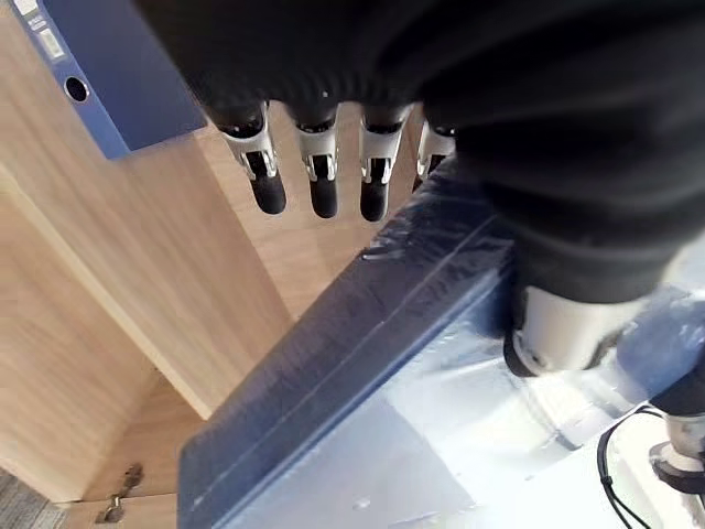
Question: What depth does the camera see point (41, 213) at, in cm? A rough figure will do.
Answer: ~30 cm.

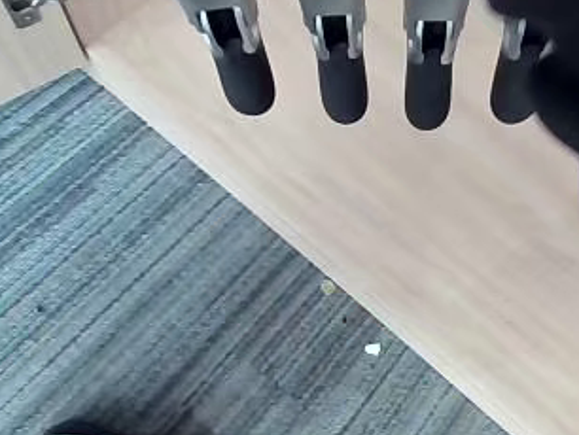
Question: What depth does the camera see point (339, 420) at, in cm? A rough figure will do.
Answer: ~59 cm.

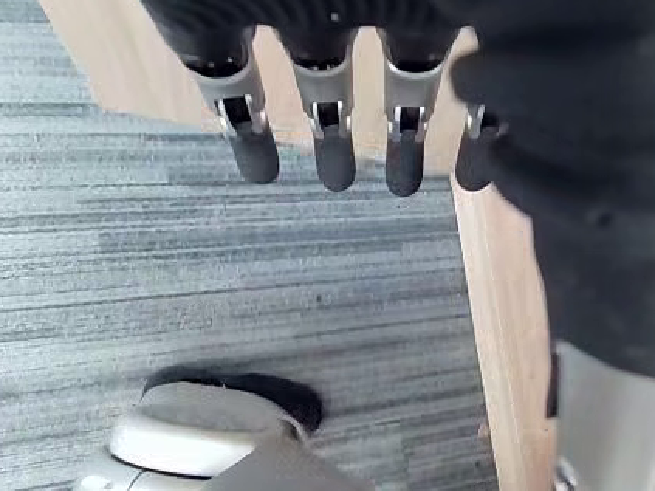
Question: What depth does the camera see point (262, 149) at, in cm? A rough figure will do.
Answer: ~17 cm.

